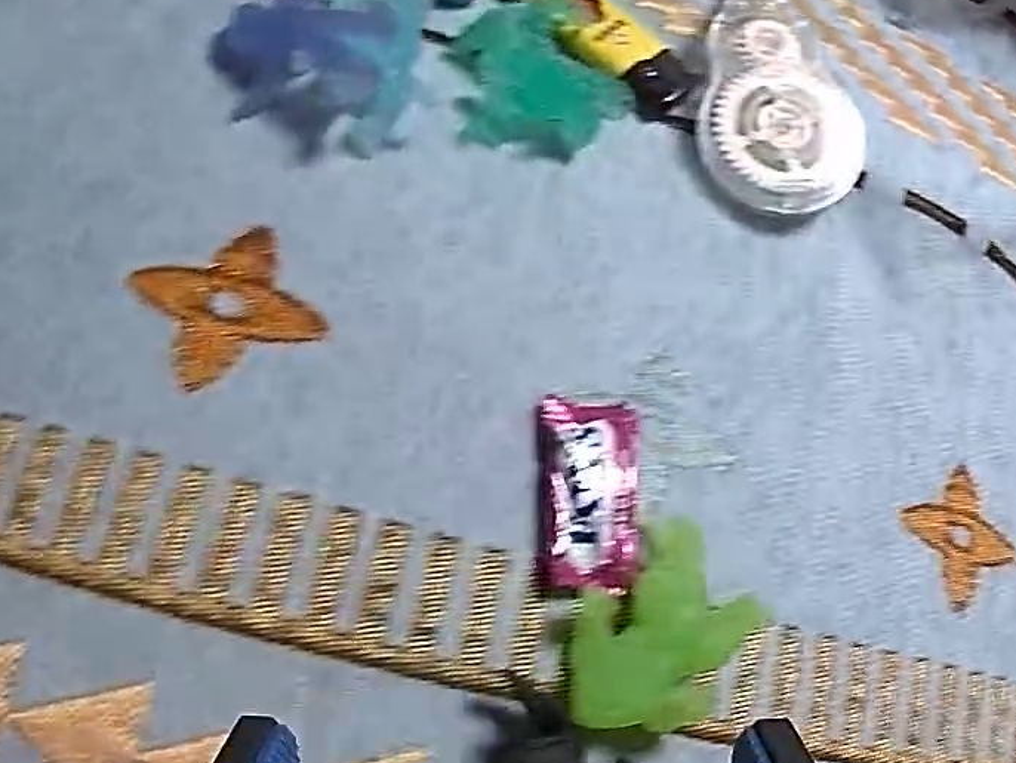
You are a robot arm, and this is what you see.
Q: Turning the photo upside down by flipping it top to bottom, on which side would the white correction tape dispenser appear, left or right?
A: Right
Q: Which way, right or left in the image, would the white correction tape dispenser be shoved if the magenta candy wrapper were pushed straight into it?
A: Right
